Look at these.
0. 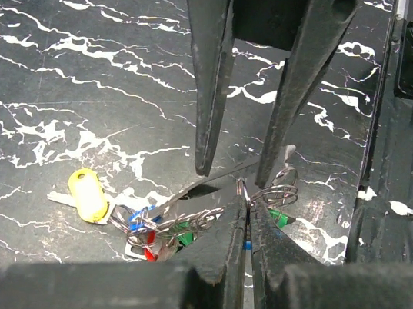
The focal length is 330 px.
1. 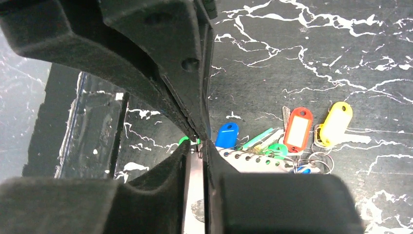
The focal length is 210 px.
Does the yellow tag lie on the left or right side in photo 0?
left
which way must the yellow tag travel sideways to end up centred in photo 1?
left
